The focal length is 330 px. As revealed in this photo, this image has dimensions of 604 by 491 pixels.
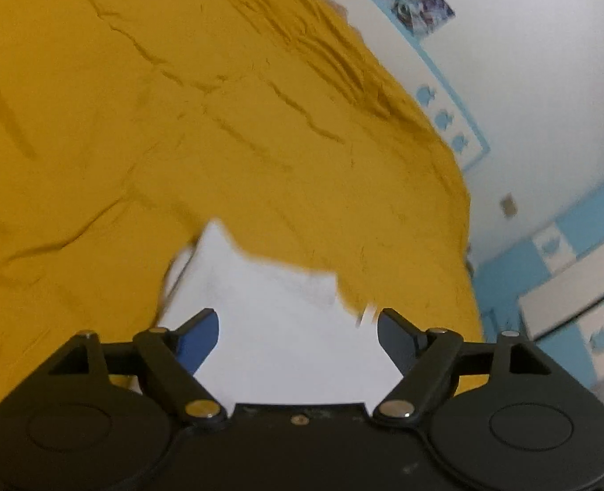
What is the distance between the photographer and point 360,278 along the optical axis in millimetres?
476

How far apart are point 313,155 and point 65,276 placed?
502mm

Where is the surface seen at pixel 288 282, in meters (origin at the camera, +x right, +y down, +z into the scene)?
(-0.013, 0.036, 0.322)

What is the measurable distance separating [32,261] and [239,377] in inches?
6.51

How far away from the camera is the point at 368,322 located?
0.413m

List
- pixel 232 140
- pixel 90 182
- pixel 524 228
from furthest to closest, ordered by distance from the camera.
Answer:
pixel 524 228, pixel 232 140, pixel 90 182

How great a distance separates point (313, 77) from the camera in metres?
0.972

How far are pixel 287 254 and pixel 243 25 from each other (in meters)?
0.695

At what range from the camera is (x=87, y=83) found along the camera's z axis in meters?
0.242

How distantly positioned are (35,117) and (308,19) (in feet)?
3.776

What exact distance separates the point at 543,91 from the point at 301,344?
2.043m

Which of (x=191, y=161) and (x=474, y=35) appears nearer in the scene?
(x=191, y=161)

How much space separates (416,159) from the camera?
132.9 centimetres

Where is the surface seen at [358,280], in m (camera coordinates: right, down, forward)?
(0.081, 0.051, 0.465)

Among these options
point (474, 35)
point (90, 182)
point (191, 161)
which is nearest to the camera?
point (90, 182)

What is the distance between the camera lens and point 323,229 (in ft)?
1.536

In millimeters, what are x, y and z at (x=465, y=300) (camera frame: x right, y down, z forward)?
(529, 183, 964)

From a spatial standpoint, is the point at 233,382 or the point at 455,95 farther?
the point at 455,95

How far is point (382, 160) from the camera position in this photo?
104.2cm

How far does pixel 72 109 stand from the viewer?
217 millimetres

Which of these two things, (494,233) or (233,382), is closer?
(233,382)

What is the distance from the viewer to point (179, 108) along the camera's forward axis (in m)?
0.347

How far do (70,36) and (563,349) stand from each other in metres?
2.158
